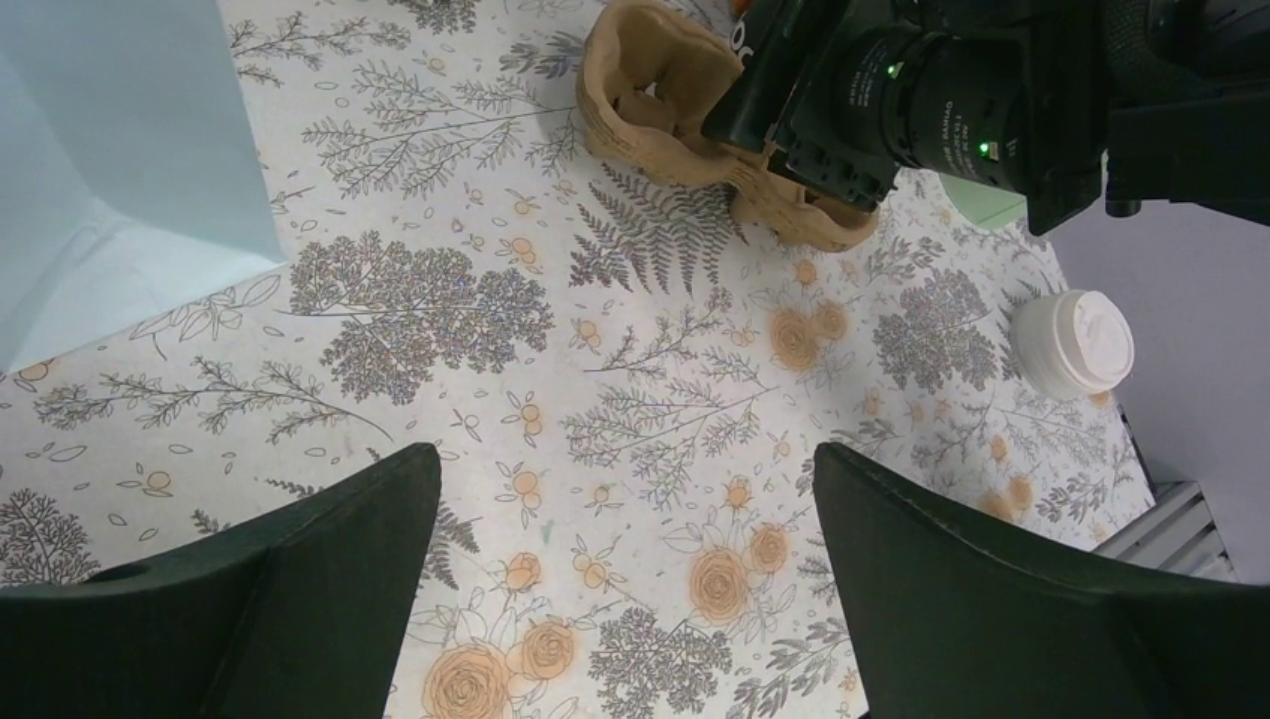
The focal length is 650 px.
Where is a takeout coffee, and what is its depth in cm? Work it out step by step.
Pixel: (1071, 342)
Endpoints: (1016, 358), (1130, 330)
Size in pixels = √((1130 − 1016)² + (358 − 330)²) = 117 px
True size ≈ 9.8 cm
Depth = focal length × true size ÷ size in pixels = 650 × 9.8 ÷ 117 = 54.4 cm
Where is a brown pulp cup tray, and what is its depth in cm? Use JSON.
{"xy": [659, 90], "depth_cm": 41.4}
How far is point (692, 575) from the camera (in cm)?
36.3
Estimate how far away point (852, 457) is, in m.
0.131
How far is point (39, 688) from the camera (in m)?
0.053
